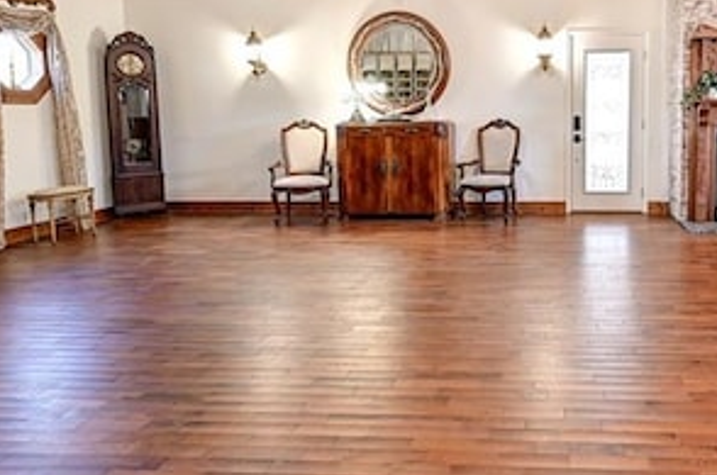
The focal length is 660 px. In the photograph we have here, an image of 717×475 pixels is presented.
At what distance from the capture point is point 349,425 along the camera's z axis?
275 centimetres

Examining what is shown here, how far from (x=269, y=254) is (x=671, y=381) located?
12.5ft

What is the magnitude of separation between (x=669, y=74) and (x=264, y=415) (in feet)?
18.7

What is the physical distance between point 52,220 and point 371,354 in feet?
15.5

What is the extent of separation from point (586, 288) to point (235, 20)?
18.5 ft

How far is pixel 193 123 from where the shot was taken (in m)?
8.49

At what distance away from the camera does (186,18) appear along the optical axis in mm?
8254

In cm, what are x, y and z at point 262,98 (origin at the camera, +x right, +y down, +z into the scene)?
(-106, -167, 817)

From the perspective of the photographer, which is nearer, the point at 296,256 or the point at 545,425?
the point at 545,425

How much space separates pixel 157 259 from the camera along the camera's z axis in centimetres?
600

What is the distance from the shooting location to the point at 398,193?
7.18 m

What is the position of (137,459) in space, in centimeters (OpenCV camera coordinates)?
(-71, 75, 268)

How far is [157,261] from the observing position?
232 inches

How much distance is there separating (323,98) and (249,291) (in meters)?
3.70

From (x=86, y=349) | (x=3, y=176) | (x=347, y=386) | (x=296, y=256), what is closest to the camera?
(x=347, y=386)

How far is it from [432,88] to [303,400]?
16.9 feet

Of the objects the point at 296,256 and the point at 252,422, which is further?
the point at 296,256

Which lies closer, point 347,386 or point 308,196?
point 347,386

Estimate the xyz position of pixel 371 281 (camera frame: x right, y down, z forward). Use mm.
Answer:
(133, 288, 4799)

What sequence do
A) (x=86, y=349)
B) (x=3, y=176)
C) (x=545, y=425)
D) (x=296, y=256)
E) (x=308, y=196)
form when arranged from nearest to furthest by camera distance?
(x=545, y=425)
(x=86, y=349)
(x=296, y=256)
(x=3, y=176)
(x=308, y=196)

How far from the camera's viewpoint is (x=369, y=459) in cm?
247

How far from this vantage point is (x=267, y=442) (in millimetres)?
2697

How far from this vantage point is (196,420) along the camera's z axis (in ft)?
9.63
